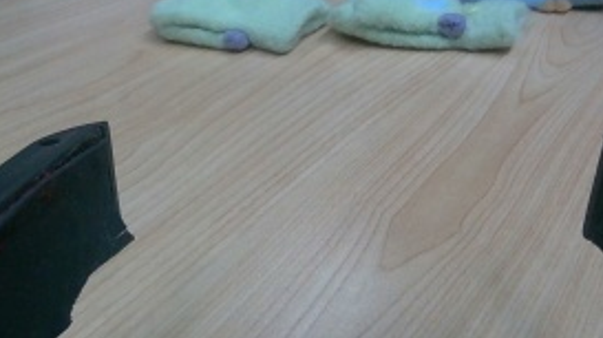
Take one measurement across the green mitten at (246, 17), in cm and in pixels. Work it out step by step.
Physical size ~ 11.0 cm
Opposite edges: (156, 5), (318, 28)
Size in the image = sqrt((318 - 156)**2 + (28 - 5)**2) = 164 px
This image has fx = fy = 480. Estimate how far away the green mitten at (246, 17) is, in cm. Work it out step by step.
Depth = focal length * physical size / size in the image = 480 * 11.0 / 164 = 32.2 cm
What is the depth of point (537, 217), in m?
0.175
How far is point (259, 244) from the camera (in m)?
0.174
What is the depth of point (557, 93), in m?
0.243
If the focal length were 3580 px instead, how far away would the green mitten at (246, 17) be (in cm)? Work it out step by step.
Depth = focal length * physical size / size in the image = 3580 * 11.0 / 164 = 240.1 cm
